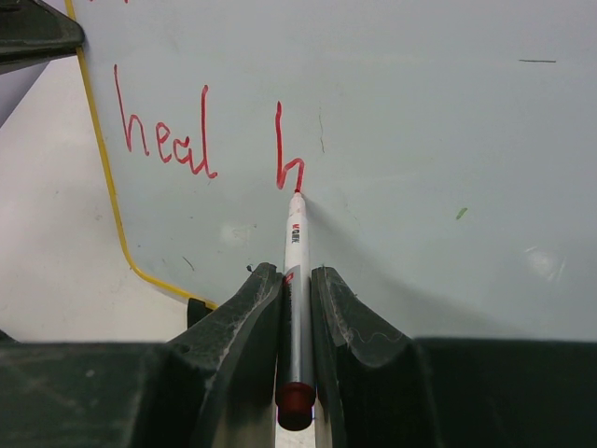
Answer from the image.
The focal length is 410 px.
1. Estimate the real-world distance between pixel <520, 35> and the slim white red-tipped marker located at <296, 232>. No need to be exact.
About 11cm.
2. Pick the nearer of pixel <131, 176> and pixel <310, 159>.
Pixel <310, 159>.
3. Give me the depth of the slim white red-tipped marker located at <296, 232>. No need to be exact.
About 17cm.
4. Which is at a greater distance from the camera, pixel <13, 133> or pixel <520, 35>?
Pixel <13, 133>.
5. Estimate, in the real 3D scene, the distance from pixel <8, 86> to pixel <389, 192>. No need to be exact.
About 63cm.
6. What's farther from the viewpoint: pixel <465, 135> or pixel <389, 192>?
Pixel <389, 192>.
